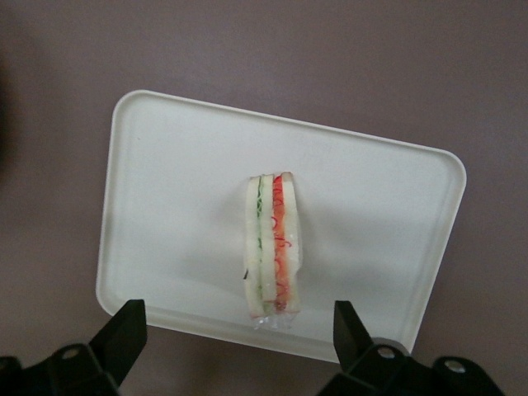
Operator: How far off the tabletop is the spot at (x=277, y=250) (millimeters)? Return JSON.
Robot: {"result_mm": 66}
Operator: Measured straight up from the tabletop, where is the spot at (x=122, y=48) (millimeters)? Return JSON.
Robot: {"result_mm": 0}
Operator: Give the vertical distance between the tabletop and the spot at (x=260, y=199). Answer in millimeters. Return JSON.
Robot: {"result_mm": 19}
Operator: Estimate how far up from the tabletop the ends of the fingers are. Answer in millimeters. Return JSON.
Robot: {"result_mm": 201}
